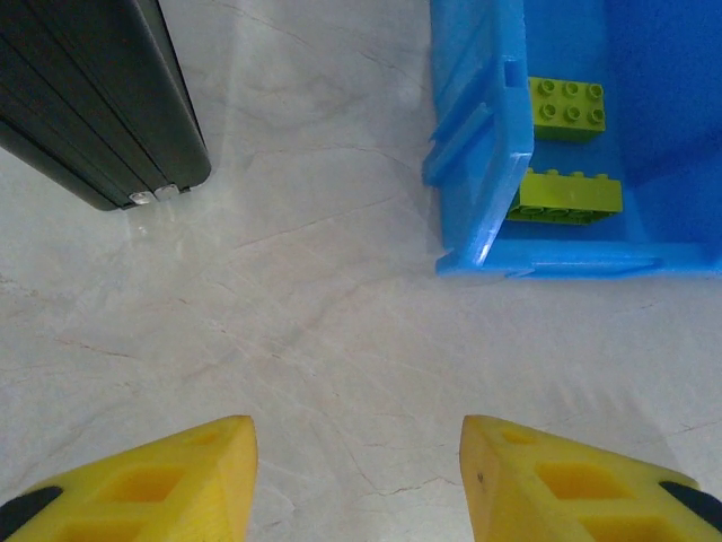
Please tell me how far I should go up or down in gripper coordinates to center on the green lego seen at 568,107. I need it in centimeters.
Shift 4.5 centimeters up.
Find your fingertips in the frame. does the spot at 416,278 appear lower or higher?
In the frame, the spot at 416,278 appears higher than the fingertips.
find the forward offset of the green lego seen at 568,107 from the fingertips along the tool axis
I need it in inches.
Roughly 8.6 inches ahead of the tips.
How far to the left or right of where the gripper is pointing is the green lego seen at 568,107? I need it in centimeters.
Maybe 13.1 centimeters to the right.
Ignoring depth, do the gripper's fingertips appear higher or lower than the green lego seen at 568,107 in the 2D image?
In the 2D image, the gripper's fingertips appear lower than the green lego seen at 568,107.
